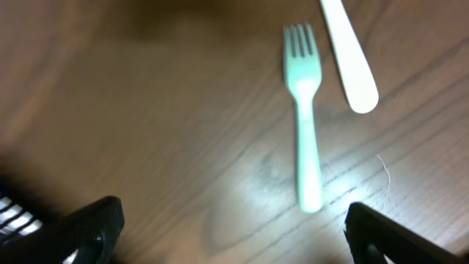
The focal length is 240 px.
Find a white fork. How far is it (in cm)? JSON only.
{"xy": [302, 63], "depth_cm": 17.9}
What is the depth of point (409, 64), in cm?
18.1
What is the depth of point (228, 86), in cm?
20.0
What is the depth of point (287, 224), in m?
0.230
